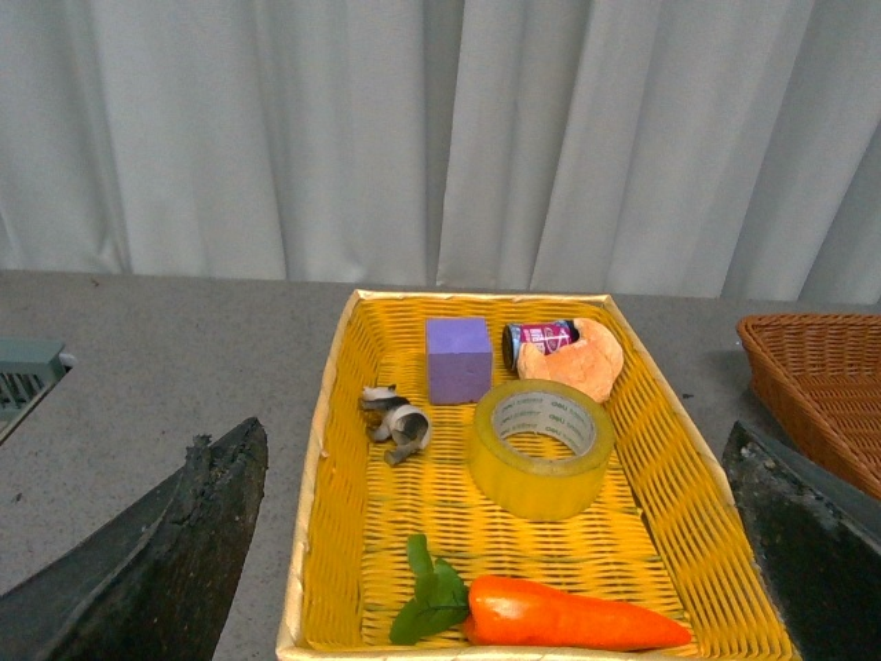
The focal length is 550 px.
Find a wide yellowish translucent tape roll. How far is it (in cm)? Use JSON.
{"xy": [540, 489], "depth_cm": 39.8}
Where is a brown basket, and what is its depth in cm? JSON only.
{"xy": [815, 364], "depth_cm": 58.6}
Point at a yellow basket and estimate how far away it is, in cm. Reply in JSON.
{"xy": [662, 544], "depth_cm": 39.8}
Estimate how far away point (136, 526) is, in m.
0.070
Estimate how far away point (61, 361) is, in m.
0.572
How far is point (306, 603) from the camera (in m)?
0.287
